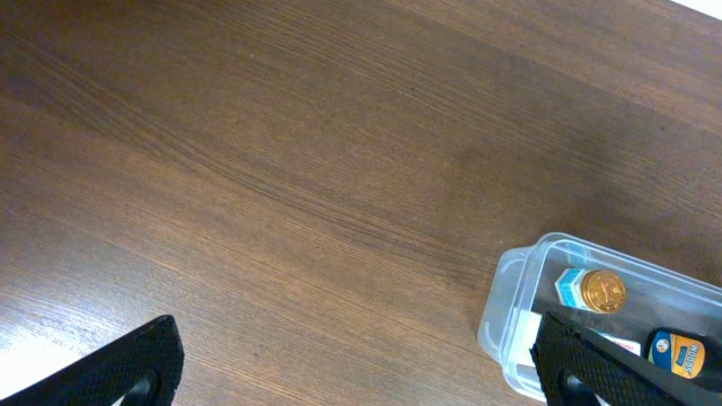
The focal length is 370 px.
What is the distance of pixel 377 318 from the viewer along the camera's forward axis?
1.257ft

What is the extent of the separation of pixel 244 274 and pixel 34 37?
0.359 m

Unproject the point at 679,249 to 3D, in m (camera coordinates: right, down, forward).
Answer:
(0.356, 0.052, 0.407)

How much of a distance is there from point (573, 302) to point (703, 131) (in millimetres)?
274

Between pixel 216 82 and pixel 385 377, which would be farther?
pixel 216 82

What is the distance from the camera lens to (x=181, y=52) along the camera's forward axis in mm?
414

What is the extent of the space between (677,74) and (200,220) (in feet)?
1.908

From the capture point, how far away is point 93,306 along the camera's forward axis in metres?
0.372

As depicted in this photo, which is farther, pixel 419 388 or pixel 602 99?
pixel 602 99

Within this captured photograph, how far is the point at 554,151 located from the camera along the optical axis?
0.417 metres

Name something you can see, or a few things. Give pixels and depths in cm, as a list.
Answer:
- gold-lidded jar [604, 292]: 33.9 cm

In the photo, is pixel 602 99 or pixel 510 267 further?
pixel 602 99

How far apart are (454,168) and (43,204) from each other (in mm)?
442

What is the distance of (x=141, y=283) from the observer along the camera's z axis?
0.377m

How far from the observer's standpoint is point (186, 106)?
40.6cm

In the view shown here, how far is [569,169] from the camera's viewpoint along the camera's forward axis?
41.5 centimetres

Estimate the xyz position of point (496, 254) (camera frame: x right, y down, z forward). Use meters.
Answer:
(0.146, 0.055, 0.398)

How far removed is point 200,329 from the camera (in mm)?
374
